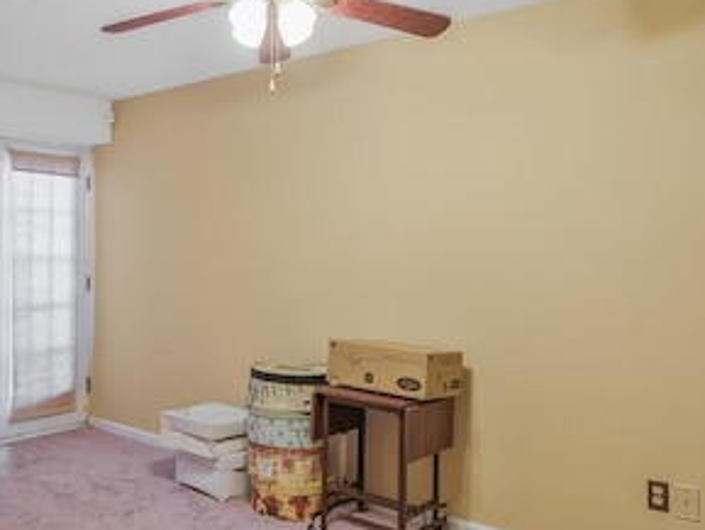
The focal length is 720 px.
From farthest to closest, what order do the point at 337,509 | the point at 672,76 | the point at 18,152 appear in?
the point at 18,152 > the point at 337,509 > the point at 672,76

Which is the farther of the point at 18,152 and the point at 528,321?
the point at 18,152

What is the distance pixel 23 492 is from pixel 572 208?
2987 millimetres

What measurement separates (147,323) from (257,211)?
4.01 feet

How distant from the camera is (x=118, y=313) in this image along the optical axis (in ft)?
16.1

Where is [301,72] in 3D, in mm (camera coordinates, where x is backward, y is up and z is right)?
(-3942, 1036, -293)

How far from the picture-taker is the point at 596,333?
10.5ft

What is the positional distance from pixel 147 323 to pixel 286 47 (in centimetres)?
266

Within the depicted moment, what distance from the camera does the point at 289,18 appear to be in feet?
7.67

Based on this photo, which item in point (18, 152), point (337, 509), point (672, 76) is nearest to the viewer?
point (672, 76)

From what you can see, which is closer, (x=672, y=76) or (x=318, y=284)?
(x=672, y=76)

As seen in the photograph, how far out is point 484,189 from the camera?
344 centimetres

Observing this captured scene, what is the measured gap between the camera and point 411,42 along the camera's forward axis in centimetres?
358

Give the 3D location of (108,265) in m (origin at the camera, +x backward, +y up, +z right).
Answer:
(-4.97, 0.00, -1.75)

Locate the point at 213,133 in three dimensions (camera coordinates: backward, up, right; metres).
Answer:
(-4.36, 0.81, -0.86)

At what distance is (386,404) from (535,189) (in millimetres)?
1108

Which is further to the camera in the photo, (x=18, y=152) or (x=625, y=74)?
(x=18, y=152)

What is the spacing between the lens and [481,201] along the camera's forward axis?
11.3 ft

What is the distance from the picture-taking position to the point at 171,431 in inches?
150

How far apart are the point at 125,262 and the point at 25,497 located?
6.06 ft

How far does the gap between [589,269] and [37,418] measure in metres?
3.59

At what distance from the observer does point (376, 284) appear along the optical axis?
3748 mm

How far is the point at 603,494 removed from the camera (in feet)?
10.4
